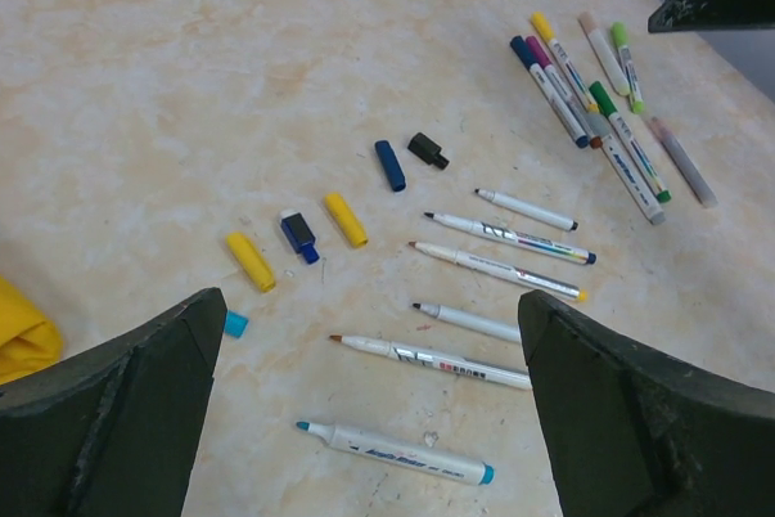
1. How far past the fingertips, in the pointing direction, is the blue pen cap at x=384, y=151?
About 213 millimetres.
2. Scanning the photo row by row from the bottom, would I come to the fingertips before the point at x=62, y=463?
No.
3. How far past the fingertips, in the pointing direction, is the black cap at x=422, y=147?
About 223 millimetres.
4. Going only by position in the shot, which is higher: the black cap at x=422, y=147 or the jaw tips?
The black cap at x=422, y=147.
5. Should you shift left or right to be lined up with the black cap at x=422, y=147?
Right.
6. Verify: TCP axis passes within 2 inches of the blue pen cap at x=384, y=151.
No.
